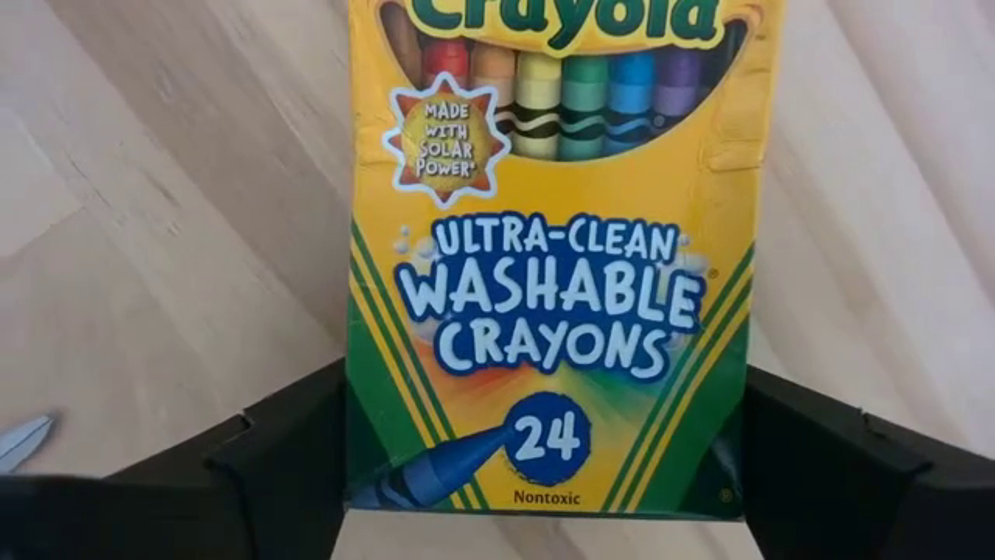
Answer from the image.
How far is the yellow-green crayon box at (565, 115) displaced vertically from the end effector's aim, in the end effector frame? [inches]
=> up: 2.1
